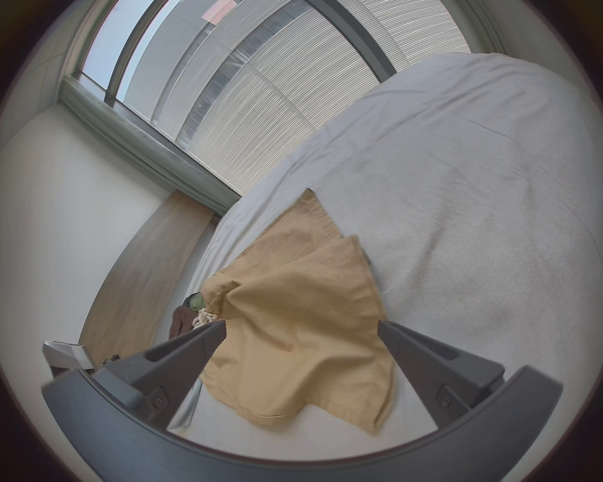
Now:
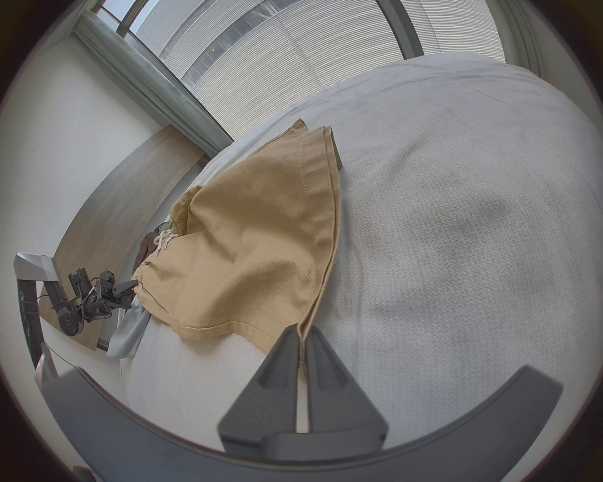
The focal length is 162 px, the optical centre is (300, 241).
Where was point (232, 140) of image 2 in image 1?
[238, 196]
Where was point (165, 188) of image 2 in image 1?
[184, 253]
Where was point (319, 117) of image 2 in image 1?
[326, 183]
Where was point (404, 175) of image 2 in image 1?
[429, 282]
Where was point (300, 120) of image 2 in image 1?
[308, 190]
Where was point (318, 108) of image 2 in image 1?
[319, 165]
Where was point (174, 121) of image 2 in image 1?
[180, 187]
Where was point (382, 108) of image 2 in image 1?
[388, 172]
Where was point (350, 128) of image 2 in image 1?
[364, 205]
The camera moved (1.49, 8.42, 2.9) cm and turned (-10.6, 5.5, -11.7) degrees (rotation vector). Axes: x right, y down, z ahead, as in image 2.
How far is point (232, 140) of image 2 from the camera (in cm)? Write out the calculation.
Same point in image 1: (238, 196)
Lens distortion: too large to triangulate
Estimated depth ≈ 107.1 cm
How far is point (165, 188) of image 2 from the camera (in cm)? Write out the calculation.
Same point in image 1: (184, 253)
Lens distortion: too large to triangulate
Estimated depth ≈ 84.9 cm
